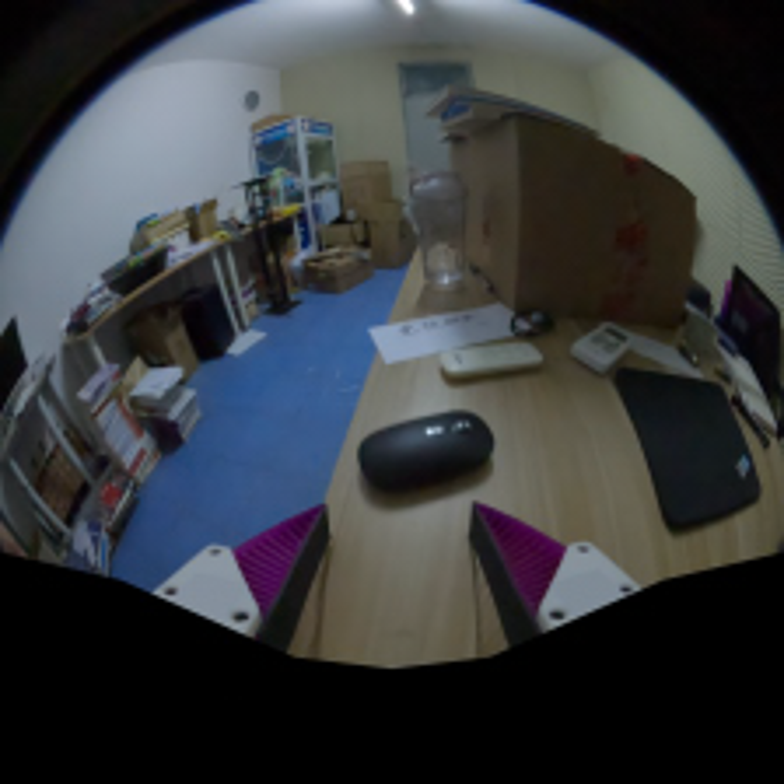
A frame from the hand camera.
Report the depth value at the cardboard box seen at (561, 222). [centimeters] ~31.7 cm
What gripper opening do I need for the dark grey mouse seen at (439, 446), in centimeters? ~4.6 cm
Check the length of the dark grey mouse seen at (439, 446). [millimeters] ~99 mm
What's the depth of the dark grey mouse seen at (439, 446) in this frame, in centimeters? ~21.4 cm
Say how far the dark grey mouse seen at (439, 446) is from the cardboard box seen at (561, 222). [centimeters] ~34.5 cm
